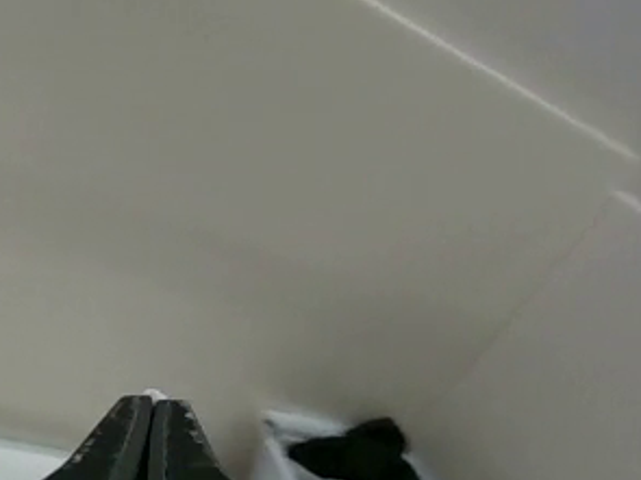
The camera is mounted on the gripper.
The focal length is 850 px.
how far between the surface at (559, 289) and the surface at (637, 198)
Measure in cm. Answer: The estimated distance from the surface at (637, 198) to the surface at (559, 289) is 12.7 cm.
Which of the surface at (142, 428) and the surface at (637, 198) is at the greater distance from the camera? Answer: Comparing how far the surface at (142, 428) and the surface at (637, 198) are from the camera, the farther is the surface at (637, 198).
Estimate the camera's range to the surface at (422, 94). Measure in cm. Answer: The surface at (422, 94) lies at roughly 82.6 cm from the camera.
